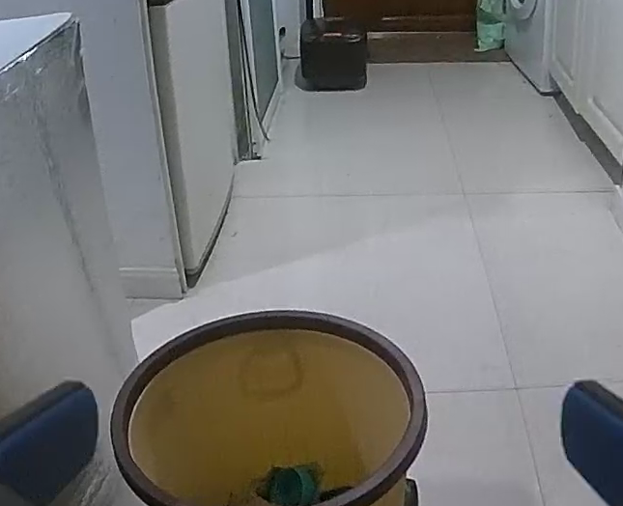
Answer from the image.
Question: What's the depth of pixel (125, 367) in this frame?
(A) 151.9 centimeters
(B) 79.9 centimeters
(C) 288.9 centimeters
(D) 42.0 centimeters
Answer: B

Question: Which is nearer to the camera, would you say: pixel (328, 423) or pixel (440, 393)?
(A) pixel (440, 393)
(B) pixel (328, 423)
Answer: B

Question: From the camera's point of view, which is nearer: pixel (401, 372) or pixel (408, 79)?
(A) pixel (408, 79)
(B) pixel (401, 372)
Answer: B

Question: Find the real distance, not the image one, between pixel (615, 493) and pixel (125, 367).
(A) 74.7 centimeters
(B) 44.7 centimeters
Answer: A

